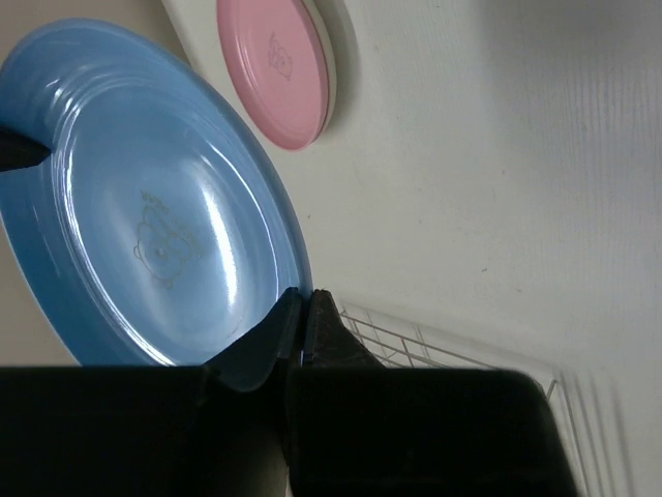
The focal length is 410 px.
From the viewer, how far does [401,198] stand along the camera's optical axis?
449 millimetres

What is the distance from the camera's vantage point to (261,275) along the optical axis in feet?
0.536

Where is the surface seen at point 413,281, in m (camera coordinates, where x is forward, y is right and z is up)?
(0.516, 0.114, -0.036)

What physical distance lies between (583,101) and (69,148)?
30.9 centimetres

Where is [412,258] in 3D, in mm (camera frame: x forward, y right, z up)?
(493, 108, -7)

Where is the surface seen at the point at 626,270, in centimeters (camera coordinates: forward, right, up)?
(30.5, 23.0, -1.4)

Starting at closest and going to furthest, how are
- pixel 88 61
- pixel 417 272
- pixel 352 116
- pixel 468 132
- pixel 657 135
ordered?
pixel 88 61 → pixel 657 135 → pixel 468 132 → pixel 352 116 → pixel 417 272

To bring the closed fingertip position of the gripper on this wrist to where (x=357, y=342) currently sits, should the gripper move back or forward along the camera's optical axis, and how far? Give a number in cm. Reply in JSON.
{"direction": "back", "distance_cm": 5.7}

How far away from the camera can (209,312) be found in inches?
7.47

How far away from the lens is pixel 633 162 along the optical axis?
263 millimetres

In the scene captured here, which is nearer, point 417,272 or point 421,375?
point 421,375

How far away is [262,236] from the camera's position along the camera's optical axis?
0.155m

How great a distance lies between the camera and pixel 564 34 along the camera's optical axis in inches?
10.00

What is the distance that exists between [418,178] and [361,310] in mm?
302

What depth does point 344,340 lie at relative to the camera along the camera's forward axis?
0.094 meters

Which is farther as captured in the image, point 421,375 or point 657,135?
point 657,135

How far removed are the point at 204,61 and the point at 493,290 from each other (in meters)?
0.521

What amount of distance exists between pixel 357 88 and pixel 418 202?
133 mm

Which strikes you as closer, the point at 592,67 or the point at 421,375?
the point at 421,375

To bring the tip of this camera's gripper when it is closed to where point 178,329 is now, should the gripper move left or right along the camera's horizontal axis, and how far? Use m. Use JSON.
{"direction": "left", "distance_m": 0.069}

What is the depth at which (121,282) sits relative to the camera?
227 millimetres

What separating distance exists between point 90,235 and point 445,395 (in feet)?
0.792

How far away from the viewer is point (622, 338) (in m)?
0.337

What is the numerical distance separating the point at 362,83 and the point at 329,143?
102 millimetres

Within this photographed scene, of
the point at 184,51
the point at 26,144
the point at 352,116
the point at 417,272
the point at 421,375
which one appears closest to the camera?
the point at 421,375

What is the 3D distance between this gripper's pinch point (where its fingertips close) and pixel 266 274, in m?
0.022

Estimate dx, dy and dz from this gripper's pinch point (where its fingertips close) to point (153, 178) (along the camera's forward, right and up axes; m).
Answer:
(0.034, -0.072, 0.050)
